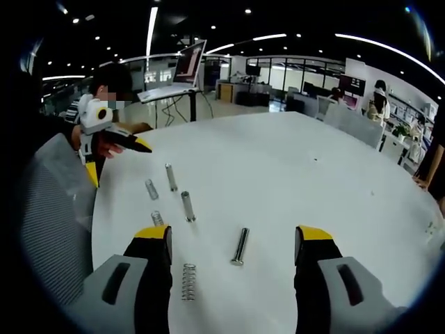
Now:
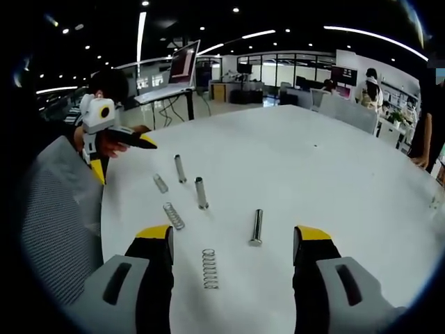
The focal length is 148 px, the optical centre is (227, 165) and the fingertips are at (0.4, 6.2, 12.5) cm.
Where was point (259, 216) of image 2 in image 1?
[245, 235]
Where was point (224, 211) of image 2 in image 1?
[211, 223]
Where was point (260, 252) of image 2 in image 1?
[242, 270]
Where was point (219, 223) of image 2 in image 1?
[204, 237]
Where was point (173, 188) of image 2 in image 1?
[163, 196]
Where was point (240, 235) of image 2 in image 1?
[223, 252]
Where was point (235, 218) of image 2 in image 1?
[222, 231]
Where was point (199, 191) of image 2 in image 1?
[186, 204]
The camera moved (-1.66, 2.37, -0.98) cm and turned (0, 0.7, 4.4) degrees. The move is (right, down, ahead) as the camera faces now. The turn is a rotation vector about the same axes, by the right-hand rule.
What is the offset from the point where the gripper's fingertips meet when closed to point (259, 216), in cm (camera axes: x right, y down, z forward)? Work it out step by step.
In image 1: (245, 235)
Lens distortion: too large to triangulate
Depth ~ 20.8 cm
Right of the camera ~ 4.8 cm
Down from the camera ~ 7.6 cm
From the fingertips = (right, down, depth) - fingertips = (4.8, 7.6, 20.8) - (0.4, 6.2, 12.5) = (4.4, 1.4, 8.3) cm
Would closing now pinch that exact spot? no
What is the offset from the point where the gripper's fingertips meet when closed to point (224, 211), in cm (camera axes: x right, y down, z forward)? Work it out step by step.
In image 1: (211, 223)
Lens distortion: too large to triangulate
Depth ~ 22.7 cm
Right of the camera ~ -0.6 cm
Down from the camera ~ 7.3 cm
From the fingertips = (right, down, depth) - fingertips = (-0.6, 7.3, 22.7) - (0.4, 6.2, 12.5) = (-1.0, 1.1, 10.2) cm
Would closing now pinch that exact spot? no
